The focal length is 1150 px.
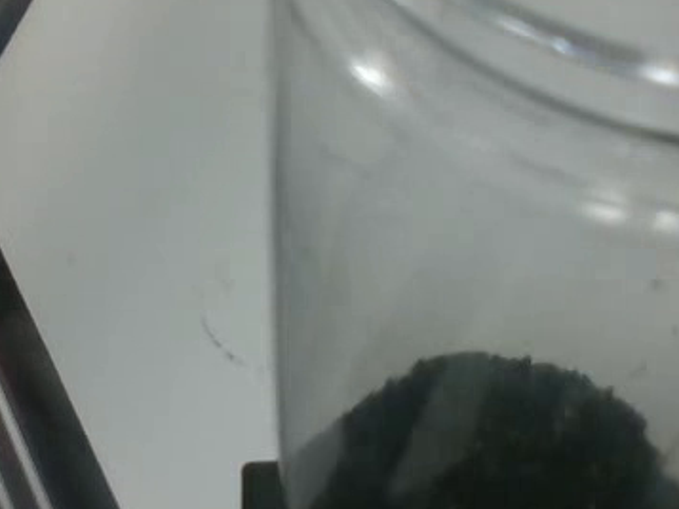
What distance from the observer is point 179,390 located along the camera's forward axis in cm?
55.1

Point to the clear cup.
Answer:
(546, 251)

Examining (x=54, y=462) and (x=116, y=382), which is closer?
(x=116, y=382)

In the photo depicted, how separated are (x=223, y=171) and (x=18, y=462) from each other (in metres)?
0.297

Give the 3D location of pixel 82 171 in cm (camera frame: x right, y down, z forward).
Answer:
(-14.4, -4.7, 64.3)

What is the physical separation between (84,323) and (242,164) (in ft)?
0.451

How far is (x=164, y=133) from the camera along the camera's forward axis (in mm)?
598

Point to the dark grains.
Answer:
(497,483)

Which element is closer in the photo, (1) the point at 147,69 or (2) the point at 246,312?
(2) the point at 246,312

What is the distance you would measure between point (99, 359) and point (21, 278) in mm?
97

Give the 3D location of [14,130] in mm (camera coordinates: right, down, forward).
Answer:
(-199, -77, 699)

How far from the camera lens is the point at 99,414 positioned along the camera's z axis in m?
0.591

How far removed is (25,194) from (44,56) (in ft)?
0.280

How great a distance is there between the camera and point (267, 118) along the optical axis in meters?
0.547

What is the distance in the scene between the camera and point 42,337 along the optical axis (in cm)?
63.8

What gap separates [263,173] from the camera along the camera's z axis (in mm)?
541

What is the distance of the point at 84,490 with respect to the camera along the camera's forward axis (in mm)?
823

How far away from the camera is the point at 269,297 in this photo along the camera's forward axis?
0.522 meters
